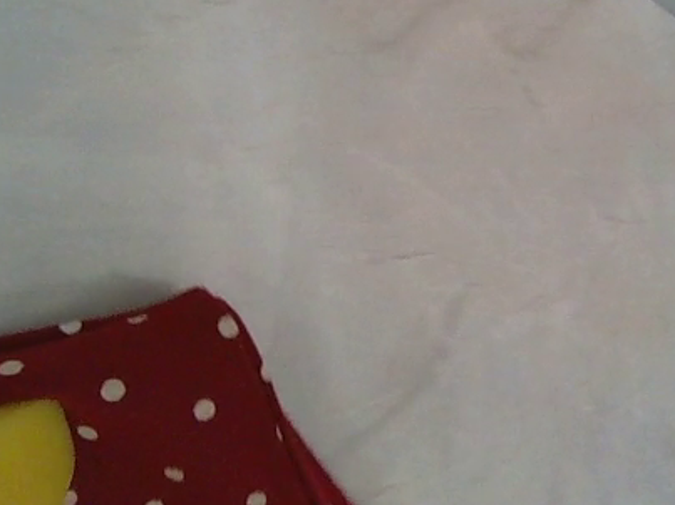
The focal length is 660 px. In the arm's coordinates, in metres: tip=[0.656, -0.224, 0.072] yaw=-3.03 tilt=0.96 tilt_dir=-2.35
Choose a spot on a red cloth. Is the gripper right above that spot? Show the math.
Red cloth: at (196, 485)
Going straight down, the gripper lands at: (277, 401)
Offset right in the image ≈ -0.011 m
Offset up in the image ≈ -0.012 m
Image right, in the arm's axes = (cos(yaw), sin(yaw)) = (cos(-3.03), sin(-3.03)) = (-0.994, -0.111)
Image up, in the arm's axes = (-sin(yaw), cos(yaw)) = (0.111, -0.994)
Move = offset right × image right + offset up × image up = -0.011 × (-0.994, -0.111) + (-0.012) × (0.111, -0.994) = (0.010, 0.013) m
New position = tip + move = (0.656, -0.224) + (0.010, 0.013) = (0.666, -0.211) m
Length of the move = √(0.010² + 0.013²) = 0.016 m
Lined up (within 0.02 m)? 0.016 < 0.02, so yes
